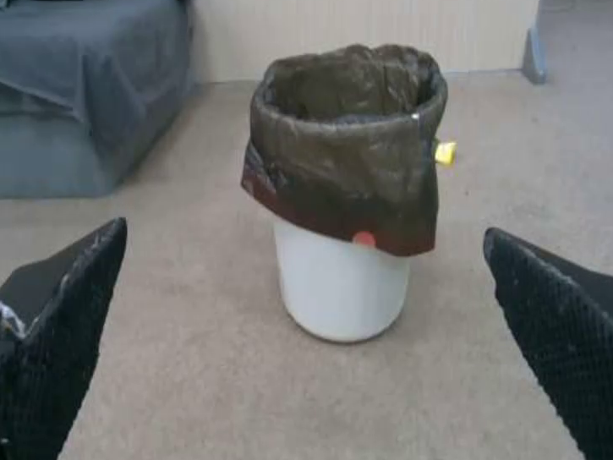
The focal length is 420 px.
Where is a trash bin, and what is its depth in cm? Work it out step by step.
Pixel: (349, 223)
Edges: (242, 183), (437, 199)
Apparent span = √((437 - 242)² + (199 - 183)²) = 196 px
Physical span ≈ 25.5 cm
Distance from the camera = focal length × physical span / apparent span = 420 × 25.5 / 196 = 54.6 cm
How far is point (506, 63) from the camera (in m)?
1.469
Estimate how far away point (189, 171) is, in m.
1.066
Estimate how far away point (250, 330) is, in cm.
63.2
